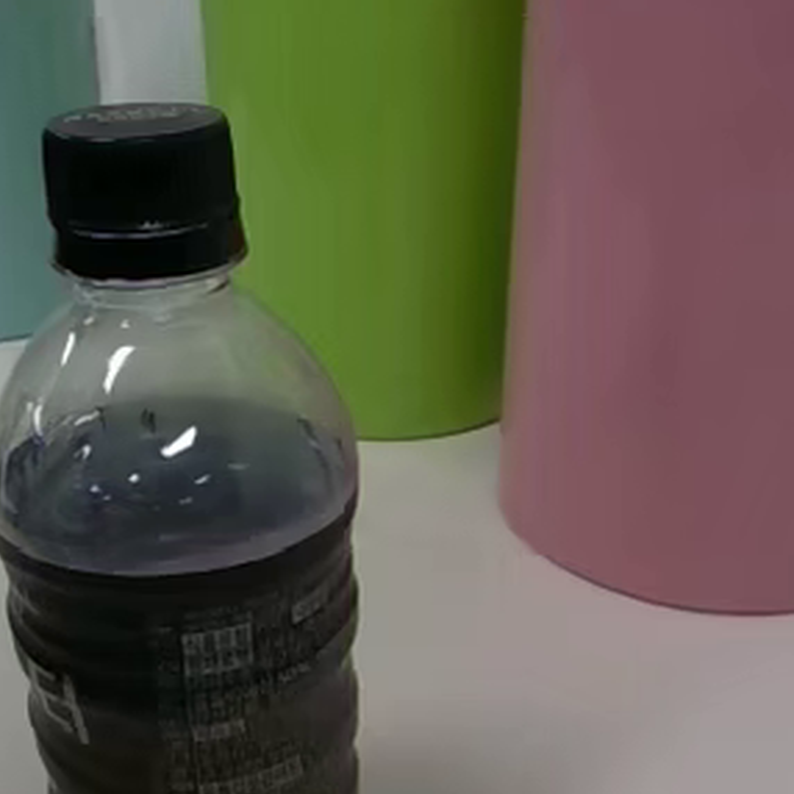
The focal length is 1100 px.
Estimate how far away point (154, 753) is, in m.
0.20
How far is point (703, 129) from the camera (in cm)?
29.5
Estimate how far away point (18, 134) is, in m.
0.55
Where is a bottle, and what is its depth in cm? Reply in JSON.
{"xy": [181, 578], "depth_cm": 17.8}
